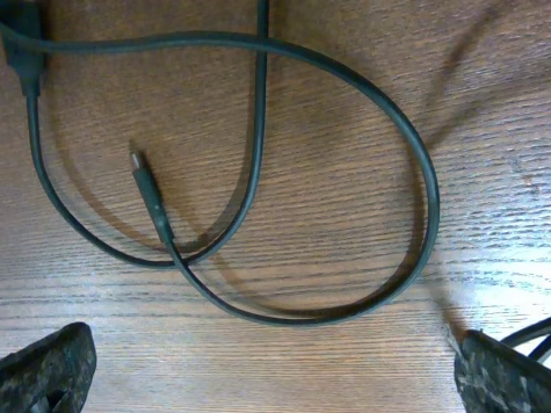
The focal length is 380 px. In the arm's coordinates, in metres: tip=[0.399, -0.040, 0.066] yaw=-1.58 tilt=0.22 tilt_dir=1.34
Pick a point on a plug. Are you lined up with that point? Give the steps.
Plug: at (28, 21)
Where the gripper would land: (316, 226)
Gap right in the image ≈ -0.120 m
Gap up in the image ≈ 0.081 m
Image right, in the arm's axes = (cos(yaw), sin(yaw)) = (cos(-1.58), sin(-1.58)) = (-0.009, -1.000)
Image up, in the arm's axes = (-sin(yaw), cos(yaw)) = (1.000, -0.009)
Move = gap right × image right + gap up × image up = -0.120 × (-0.009, -1.000) + 0.081 × (1.000, -0.009) = (0.082, 0.119) m
New position = tip + move = (0.399, -0.040) + (0.082, 0.119) = (0.481, 0.079) m
Length of the move = √(0.082² + 0.119²) = 0.145 m
Lined up (within 0.02 m)? 0.145 ≥ 0.02, so no
